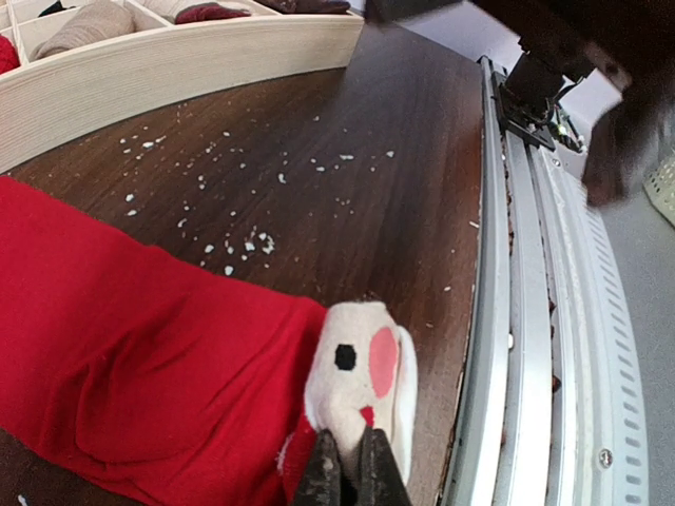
How far does the camera sit from pixel (468, 369)? Measure in inches. Tell me briefly.

5.7 inches.

Need depth of pixel (399, 244) from the camera. Measure in inches. Tell me briefly.

It's roughly 6.8 inches from the lens.

Tell me the distance from the camera to pixel (312, 213). Measure in inches. Tell me briefly.

Roughly 6.5 inches.

